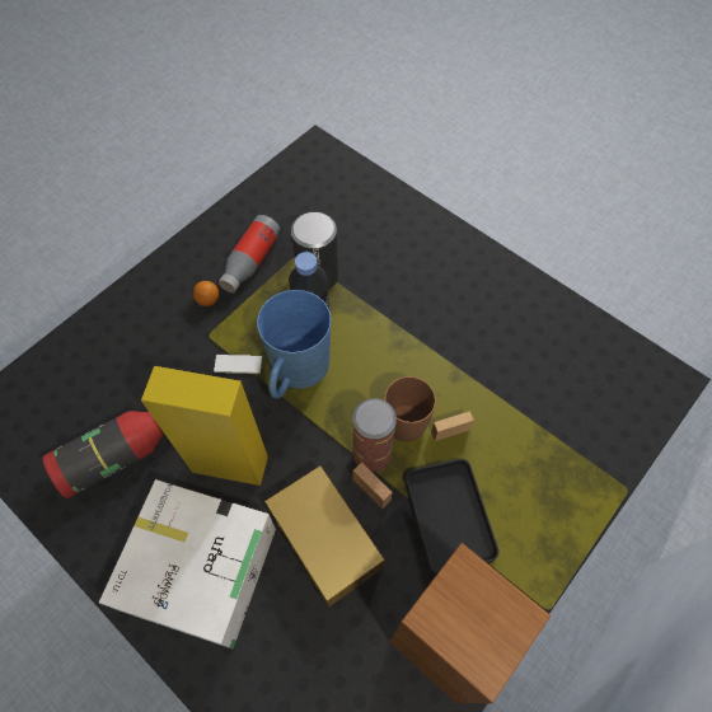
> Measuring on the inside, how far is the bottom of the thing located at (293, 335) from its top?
11.8cm
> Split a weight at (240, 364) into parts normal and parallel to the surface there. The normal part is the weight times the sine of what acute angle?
90°
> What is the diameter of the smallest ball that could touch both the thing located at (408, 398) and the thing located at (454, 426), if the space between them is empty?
0.5cm
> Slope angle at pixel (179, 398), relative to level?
0°
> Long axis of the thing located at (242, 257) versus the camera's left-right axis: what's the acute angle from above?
65°
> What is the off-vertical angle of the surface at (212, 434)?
0°
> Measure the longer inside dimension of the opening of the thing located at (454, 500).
13.3cm
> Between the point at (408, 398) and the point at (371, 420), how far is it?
14.8cm
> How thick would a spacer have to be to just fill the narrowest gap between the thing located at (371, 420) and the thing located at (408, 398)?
0.7cm
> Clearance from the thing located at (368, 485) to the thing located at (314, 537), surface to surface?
3.4cm
